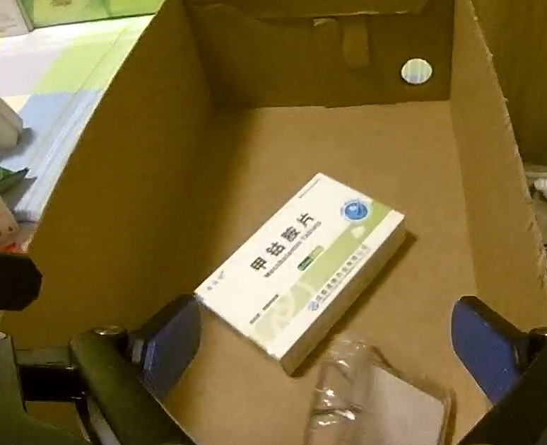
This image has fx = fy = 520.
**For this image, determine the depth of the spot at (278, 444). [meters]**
0.273

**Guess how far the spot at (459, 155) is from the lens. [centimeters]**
37.7

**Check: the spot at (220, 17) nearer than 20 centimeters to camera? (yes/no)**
no

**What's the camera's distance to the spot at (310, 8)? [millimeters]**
363

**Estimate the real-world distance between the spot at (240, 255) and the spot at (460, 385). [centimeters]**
15.1

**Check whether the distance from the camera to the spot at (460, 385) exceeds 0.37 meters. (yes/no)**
no

